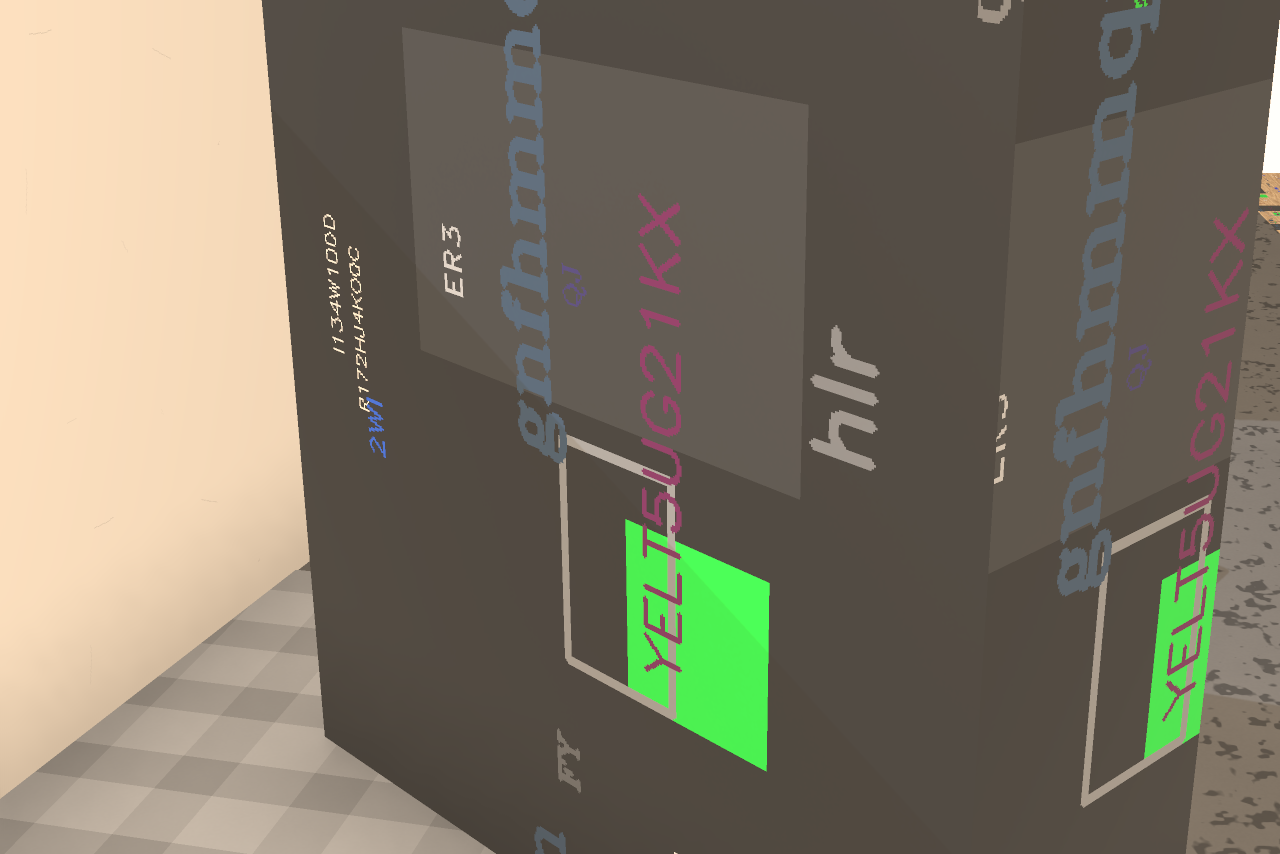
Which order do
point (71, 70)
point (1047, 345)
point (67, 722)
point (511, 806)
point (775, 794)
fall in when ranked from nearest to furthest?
point (1047, 345) < point (775, 794) < point (511, 806) < point (71, 70) < point (67, 722)

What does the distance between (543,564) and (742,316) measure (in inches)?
2.98

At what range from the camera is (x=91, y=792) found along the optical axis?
38.9cm

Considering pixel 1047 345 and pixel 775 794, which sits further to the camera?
pixel 775 794

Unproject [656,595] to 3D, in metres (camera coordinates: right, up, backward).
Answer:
(0.003, -0.028, -0.305)

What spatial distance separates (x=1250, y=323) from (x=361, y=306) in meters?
0.425

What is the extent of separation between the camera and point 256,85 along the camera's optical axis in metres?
0.443

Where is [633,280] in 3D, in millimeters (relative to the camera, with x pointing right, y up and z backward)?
(-1, 23, -288)

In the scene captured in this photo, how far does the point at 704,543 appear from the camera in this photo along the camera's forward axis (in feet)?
0.957

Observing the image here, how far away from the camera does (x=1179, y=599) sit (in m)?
0.287

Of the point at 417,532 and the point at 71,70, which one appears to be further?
the point at 71,70

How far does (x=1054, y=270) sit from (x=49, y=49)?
0.739ft

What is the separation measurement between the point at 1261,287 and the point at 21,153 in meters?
0.503

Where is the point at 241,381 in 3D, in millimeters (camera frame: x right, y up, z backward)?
(-98, 11, -453)

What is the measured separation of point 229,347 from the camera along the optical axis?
17.57 inches

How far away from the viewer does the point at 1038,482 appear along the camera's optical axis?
251mm

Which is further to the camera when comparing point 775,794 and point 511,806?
point 511,806

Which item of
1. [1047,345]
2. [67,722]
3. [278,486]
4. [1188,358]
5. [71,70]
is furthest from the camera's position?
[278,486]

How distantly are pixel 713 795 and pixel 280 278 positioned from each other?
8.35 inches

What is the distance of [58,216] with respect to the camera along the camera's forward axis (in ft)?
1.251

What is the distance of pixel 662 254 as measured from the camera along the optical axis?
0.924 ft

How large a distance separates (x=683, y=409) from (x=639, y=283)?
21mm

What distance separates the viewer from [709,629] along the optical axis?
29.6 centimetres
